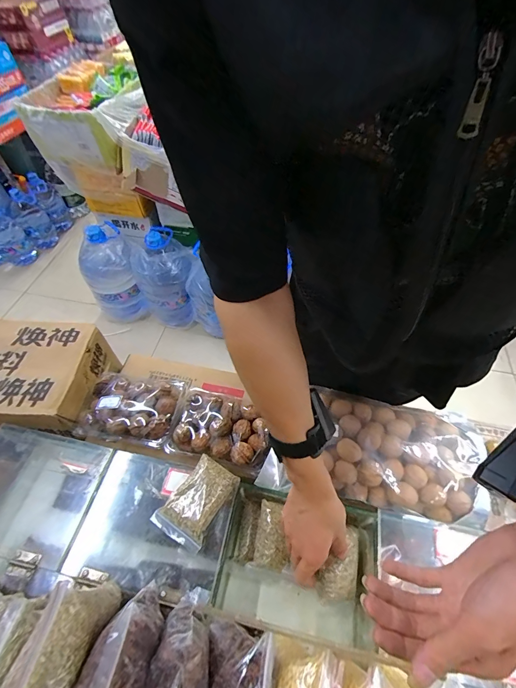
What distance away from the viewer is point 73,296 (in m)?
1.563

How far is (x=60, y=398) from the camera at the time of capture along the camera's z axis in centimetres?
50.7

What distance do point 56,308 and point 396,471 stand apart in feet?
5.281

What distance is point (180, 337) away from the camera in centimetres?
139.4

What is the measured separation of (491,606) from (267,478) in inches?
11.82

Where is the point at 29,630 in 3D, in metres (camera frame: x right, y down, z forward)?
(-0.228, 0.286, 0.316)

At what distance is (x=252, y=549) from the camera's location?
0.485m

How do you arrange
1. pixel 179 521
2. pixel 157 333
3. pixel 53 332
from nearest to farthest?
pixel 179 521, pixel 53 332, pixel 157 333

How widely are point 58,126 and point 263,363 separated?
106.5cm

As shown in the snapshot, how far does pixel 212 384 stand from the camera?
2.054 feet

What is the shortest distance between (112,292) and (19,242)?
0.745 m

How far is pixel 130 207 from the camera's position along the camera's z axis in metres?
1.200

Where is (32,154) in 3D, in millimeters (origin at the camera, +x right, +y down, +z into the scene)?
(-1181, -992, 1660)

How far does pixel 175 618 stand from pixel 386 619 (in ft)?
0.712

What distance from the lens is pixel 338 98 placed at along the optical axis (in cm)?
30.9

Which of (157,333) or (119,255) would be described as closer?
(119,255)

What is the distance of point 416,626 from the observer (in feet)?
0.898

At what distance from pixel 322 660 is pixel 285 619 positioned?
218mm

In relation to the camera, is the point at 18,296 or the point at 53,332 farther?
the point at 18,296

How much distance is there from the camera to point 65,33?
1533mm

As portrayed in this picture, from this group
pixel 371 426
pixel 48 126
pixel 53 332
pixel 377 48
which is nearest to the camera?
pixel 377 48

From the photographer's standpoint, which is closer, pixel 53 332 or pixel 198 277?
pixel 53 332

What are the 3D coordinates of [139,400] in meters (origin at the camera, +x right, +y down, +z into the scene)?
(-0.202, 0.096, 0.541)
